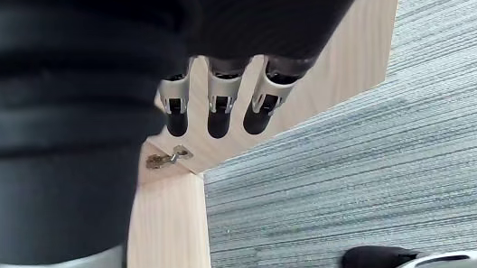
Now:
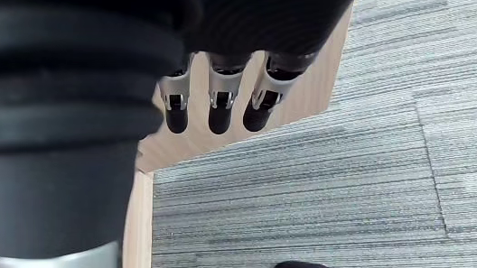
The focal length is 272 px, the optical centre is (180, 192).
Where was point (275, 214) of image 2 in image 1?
[338, 199]
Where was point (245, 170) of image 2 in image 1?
[298, 158]
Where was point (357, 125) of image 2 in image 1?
[419, 94]
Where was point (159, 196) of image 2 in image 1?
[211, 195]
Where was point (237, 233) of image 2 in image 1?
[297, 223]
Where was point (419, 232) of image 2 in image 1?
out of view
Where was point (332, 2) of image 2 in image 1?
on the gripper
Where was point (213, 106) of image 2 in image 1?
on the gripper
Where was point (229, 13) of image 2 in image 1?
on the gripper
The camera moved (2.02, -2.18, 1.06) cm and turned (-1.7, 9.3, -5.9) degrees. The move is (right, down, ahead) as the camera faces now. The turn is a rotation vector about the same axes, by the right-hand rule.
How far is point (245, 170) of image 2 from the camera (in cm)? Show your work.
In image 1: (298, 158)
Lens distortion: small
Corrected for the turn = (298, 158) rotated by (1.7, -9.3, 5.9) degrees = (252, 161)
Shift in y = 161 - 170 = -9 px, too small to triangulate
Depth ~ 63.7 cm
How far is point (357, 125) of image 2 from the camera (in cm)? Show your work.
In image 1: (419, 94)
Lens distortion: small
Corrected for the turn = (419, 94) rotated by (1.7, -9.3, 5.9) degrees = (360, 117)
Shift in y = 117 - 125 = -8 px, too small to triangulate
Depth ~ 57.3 cm
